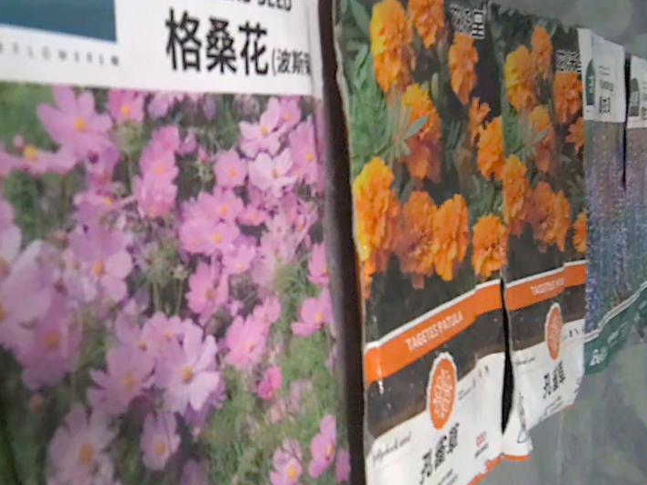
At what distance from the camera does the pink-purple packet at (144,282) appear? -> 4.2 inches
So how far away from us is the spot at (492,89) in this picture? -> 10.2 inches
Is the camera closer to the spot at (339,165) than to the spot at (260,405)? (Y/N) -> N
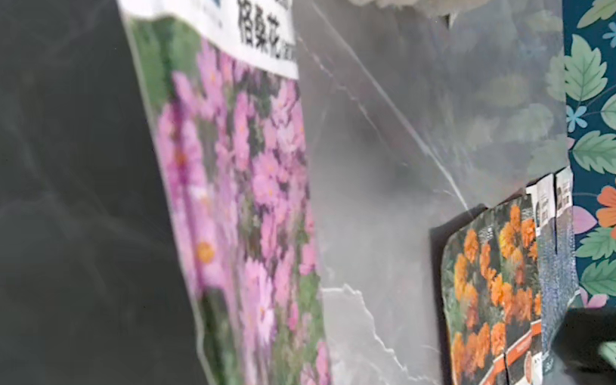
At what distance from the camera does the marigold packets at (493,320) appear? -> 14.9 inches
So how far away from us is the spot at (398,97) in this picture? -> 10.4 inches
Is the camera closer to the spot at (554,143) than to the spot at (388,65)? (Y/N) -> N
